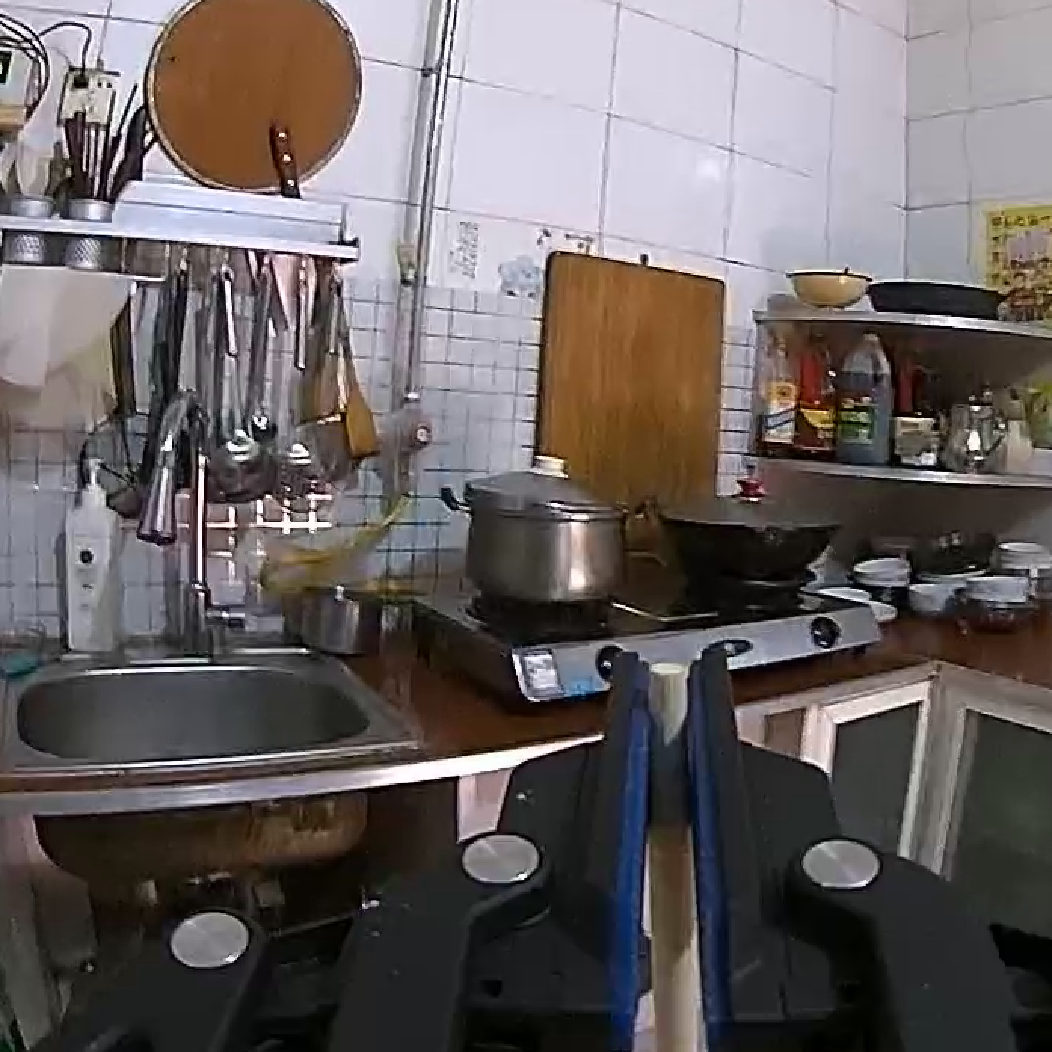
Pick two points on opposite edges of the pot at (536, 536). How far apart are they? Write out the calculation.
True size ≈ 22.4 cm
Edge pixels: (468, 530), (624, 530)
Size in pixels = 624 - 468 = 156 px
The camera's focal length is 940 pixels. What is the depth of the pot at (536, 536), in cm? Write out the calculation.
Depth = focal length × true size / size in pixels = 940 × 22.4 / 156 = 135.0 cm
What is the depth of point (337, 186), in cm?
143.9
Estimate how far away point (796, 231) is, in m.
2.10
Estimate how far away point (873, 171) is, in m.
2.27
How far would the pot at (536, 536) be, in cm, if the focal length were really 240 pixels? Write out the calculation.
Depth = focal length × true size / size in pixels = 240 × 22.4 / 156 = 34.5 cm
